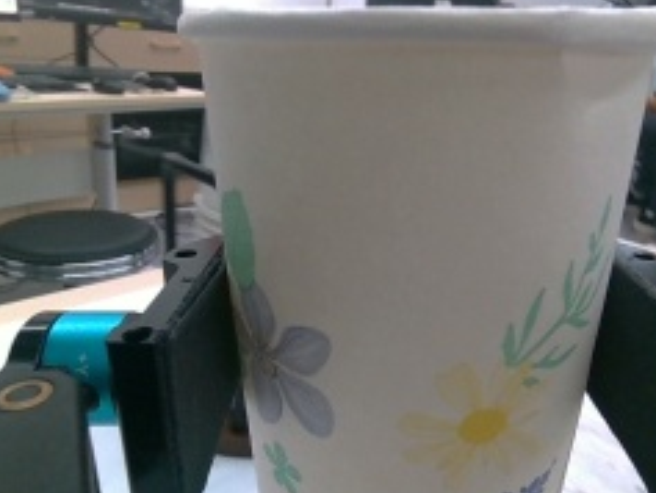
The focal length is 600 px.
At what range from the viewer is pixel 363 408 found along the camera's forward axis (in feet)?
0.25

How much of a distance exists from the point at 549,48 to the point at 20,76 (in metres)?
1.74

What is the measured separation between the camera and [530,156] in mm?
64

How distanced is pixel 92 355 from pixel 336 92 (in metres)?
0.05

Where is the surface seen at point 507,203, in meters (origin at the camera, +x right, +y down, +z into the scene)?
(0.020, -0.005, 0.065)

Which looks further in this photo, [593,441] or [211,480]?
[593,441]

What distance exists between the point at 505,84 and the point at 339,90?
0.055ft

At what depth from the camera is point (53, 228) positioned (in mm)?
1199

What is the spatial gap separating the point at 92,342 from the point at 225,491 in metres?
0.20

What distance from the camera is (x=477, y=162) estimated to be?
0.06 metres

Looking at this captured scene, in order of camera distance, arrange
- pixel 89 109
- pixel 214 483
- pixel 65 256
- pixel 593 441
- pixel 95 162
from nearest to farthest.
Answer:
pixel 214 483 → pixel 593 441 → pixel 65 256 → pixel 89 109 → pixel 95 162

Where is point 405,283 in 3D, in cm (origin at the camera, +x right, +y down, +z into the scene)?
(0.9, 0.4, 6.9)

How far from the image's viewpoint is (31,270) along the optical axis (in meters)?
1.07

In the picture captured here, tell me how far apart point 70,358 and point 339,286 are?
1.55 inches

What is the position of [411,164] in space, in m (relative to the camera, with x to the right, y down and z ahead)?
(0.009, -0.009, 0.064)

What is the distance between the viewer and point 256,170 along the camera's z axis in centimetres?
7.3

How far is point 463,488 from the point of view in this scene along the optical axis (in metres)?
0.08

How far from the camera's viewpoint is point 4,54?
6.967 ft

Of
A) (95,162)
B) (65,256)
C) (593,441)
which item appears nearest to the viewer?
(593,441)

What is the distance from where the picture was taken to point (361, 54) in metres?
0.06

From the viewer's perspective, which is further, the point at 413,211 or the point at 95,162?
the point at 95,162

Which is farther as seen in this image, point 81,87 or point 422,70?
point 81,87
